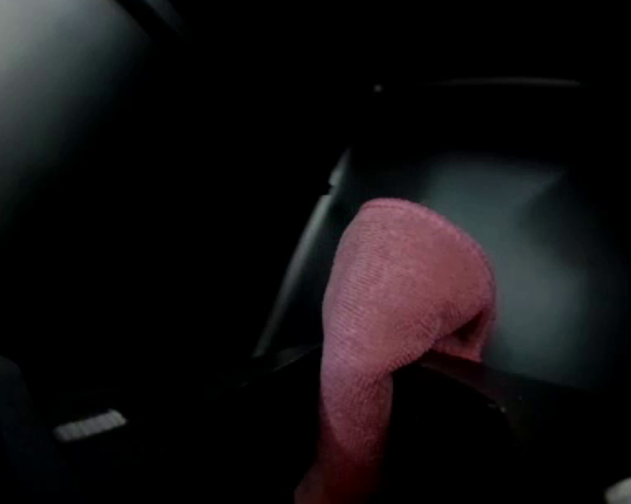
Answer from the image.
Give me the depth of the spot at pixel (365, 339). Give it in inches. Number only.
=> 3.0
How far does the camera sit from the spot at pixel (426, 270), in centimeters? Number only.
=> 8.1
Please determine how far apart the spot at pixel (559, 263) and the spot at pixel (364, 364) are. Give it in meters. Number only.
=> 0.133
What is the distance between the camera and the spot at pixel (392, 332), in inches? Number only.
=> 2.9
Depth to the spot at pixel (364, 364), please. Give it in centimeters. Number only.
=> 7.3
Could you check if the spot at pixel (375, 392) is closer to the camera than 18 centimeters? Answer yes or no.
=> Yes
